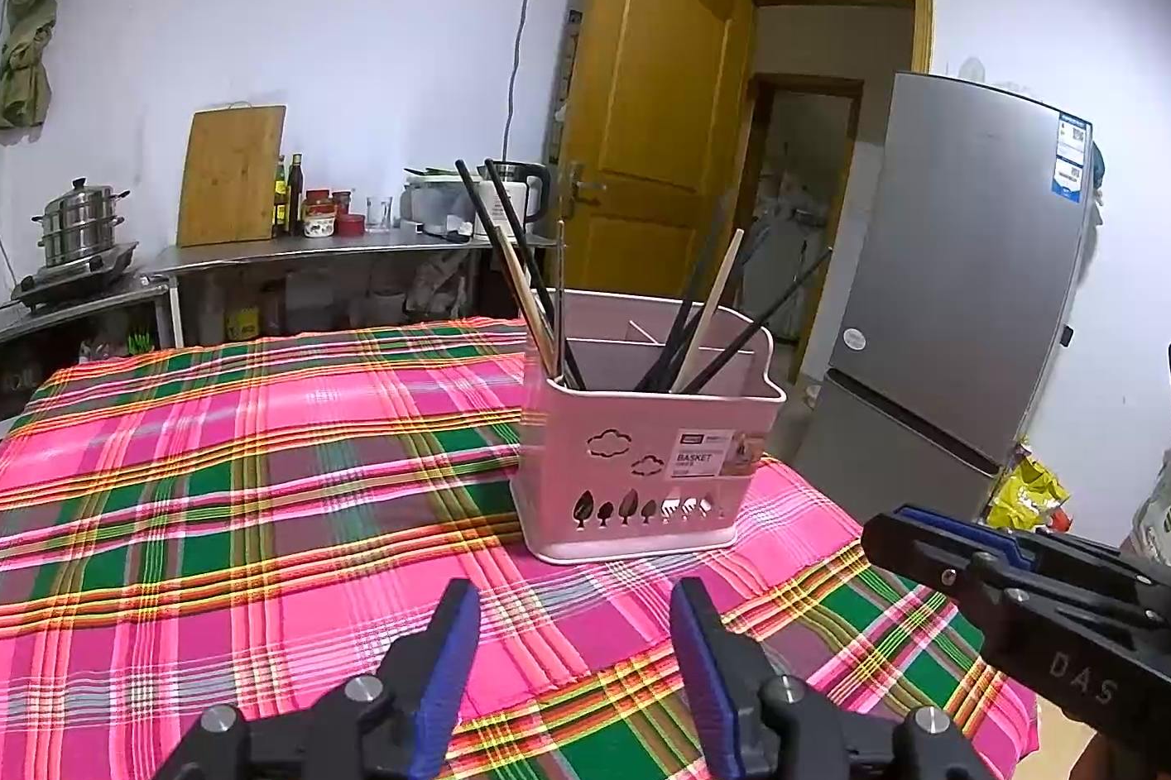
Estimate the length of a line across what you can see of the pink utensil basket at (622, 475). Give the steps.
True size: about 17.3 cm
Edge pixels: (633, 557), (665, 300)
Size in the image = sqrt((665 - 633)^2 + (557 - 300)^2) = 259 px
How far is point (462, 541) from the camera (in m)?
0.30
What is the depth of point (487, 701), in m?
0.21
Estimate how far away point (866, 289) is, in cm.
95.3
